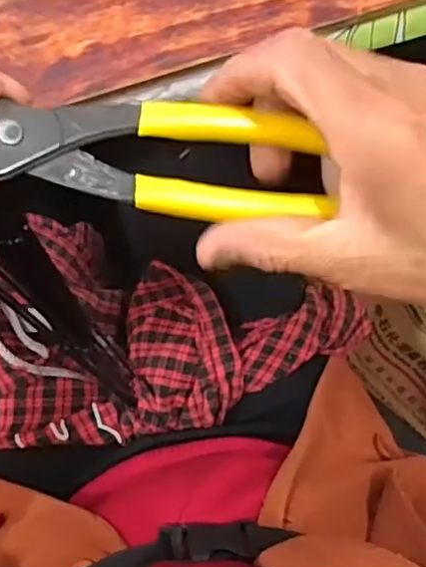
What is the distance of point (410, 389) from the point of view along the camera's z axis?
1.084 metres

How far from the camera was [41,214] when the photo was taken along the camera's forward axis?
0.654 m

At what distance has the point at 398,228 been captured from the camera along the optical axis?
21.3 cm

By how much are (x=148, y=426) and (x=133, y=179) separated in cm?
32.0

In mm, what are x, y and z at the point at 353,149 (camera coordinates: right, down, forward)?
(46, -43, 207)

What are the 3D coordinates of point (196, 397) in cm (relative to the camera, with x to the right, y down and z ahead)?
(-1.4, 9.2, 48.6)

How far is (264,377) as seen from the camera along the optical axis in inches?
19.71

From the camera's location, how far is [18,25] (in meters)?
0.391

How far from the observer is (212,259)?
0.794 ft

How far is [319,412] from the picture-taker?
1.500 ft

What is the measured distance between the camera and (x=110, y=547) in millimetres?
366

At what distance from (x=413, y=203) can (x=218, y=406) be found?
31.0 centimetres

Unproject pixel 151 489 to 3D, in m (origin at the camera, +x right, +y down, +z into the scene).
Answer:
(-0.040, 0.135, 0.390)

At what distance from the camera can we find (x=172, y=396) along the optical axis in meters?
0.506
